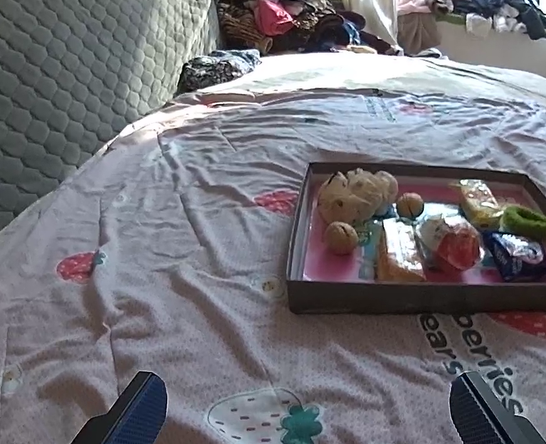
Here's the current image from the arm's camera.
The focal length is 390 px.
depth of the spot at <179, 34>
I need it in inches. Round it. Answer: Around 48 in.
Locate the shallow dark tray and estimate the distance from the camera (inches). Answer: <436, 301>, 12 in
